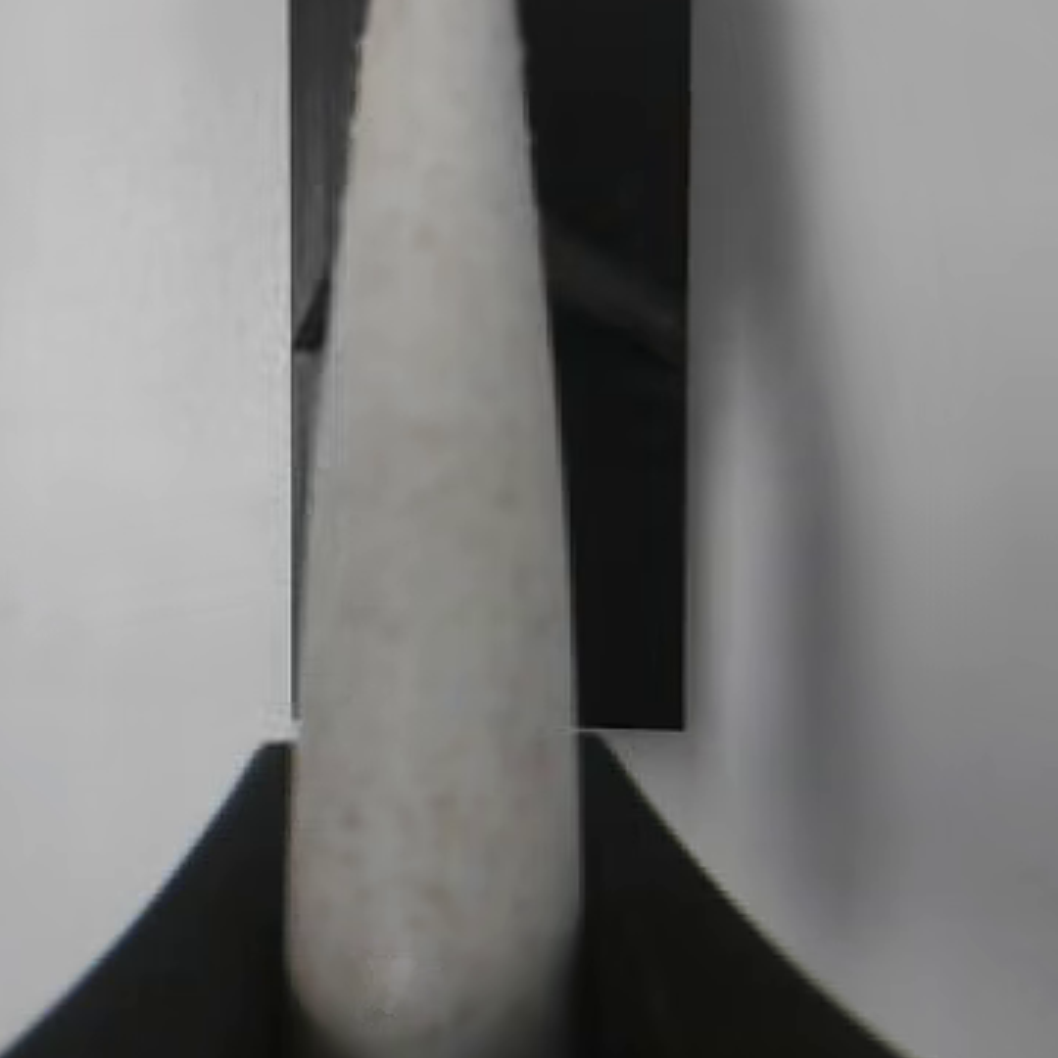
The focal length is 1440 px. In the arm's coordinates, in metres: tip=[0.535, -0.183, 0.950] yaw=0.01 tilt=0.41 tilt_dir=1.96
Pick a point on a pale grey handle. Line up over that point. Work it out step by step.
Pale grey handle: pixel (421, 536)
Spot straight below the gripper: (435, 857)
Gap right in the picture ~ 0.003 m
Gap up in the picture ~ 0.028 m
Picture right, in the arm's axes = (cos(yaw), sin(yaw)) = (cos(0.01), sin(0.01)) = (1.000, 0.010)
Picture up, in the arm's axes = (-sin(yaw), cos(yaw)) = (-0.010, 1.000)
Move = gap right * picture right + gap up * picture up = 0.003 * (1.000, 0.010) + 0.028 * (-0.010, 1.000) = (0.003, 0.028) m
New position = tip + move = (0.535, -0.183) + (0.003, 0.028) = (0.538, -0.155) m
Length of the move = sqrt(0.003**2 + 0.028**2) = 0.028 m
Lined up before the move (within 0.02 m)? 0.028 >= 0.02, so no
